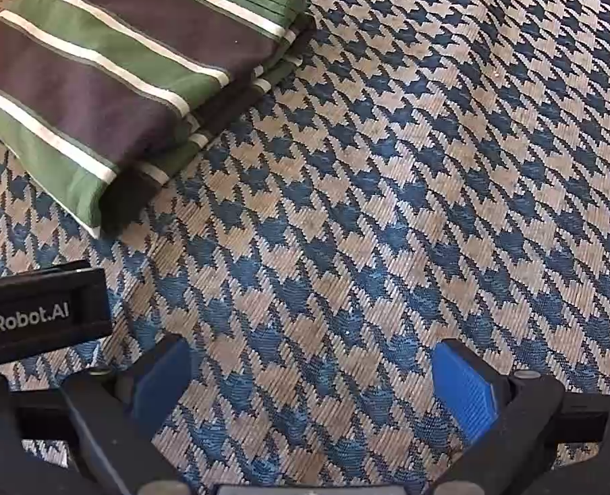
In terms of distance to the camera, between the surface at (x=183, y=211) and the surface at (x=438, y=443) the larger belongs to the surface at (x=183, y=211).
The vector from the surface at (x=183, y=211) to the surface at (x=438, y=443) has a length of 6 in.
The Euclidean distance from the surface at (x=548, y=317) to the surface at (x=144, y=335) measures 7 in.
The camera is separated from the surface at (x=144, y=335) by 8 in.
The distance from the camera to the surface at (x=266, y=380) is 7 in.
